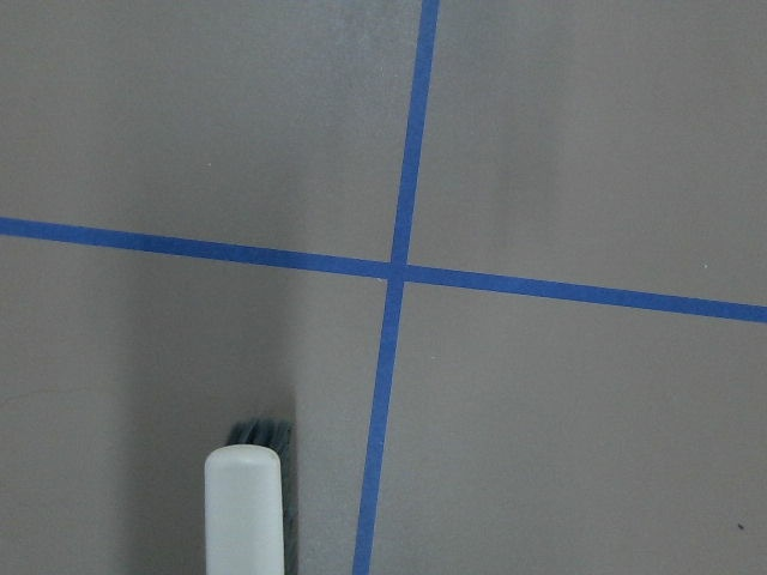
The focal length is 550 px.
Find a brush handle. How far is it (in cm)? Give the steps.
Location: (243, 490)
Edge pixels: (205, 509), (282, 509)
Span in the image = 282 − 205 = 77 px
Actual span ≈ 3.8 cm
Depth = focal length × actual span ÷ span in the image = 550 × 3.8 ÷ 77 = 27.1 cm
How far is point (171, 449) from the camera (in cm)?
32.9
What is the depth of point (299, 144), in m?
0.33
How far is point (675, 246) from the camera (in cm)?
34.1
